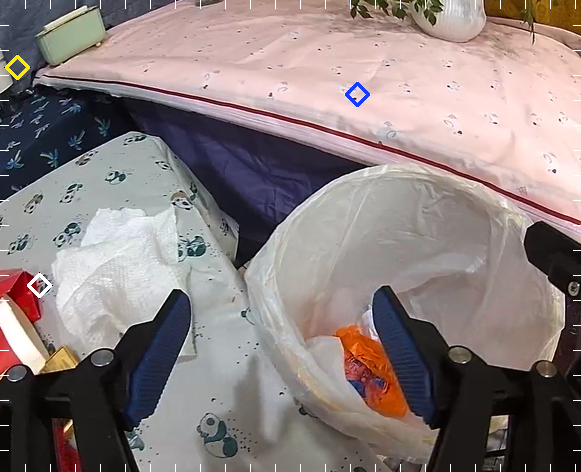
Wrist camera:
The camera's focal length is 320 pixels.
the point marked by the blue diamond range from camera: 346 millimeters
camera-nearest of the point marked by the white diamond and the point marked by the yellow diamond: the point marked by the white diamond
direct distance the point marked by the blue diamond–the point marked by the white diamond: 407 millimeters
